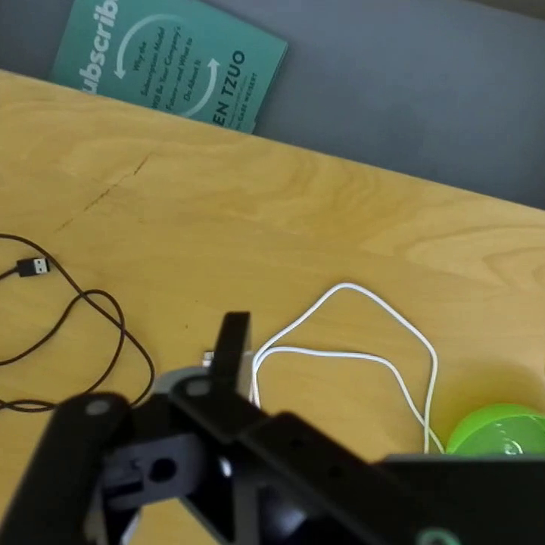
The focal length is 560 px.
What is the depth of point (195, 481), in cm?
11.7
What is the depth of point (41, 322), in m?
0.484
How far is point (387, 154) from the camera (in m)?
0.649
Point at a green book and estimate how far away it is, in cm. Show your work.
Position in the image: (166, 55)
Edge pixels: (67, 26), (272, 79)
Span in the image = √((272 − 67)² + (79 − 26)²) = 212 px
Real span ≈ 23.6 cm
Depth = focal length × real span / span in the image = 560 × 23.6 / 212 = 62.3 cm
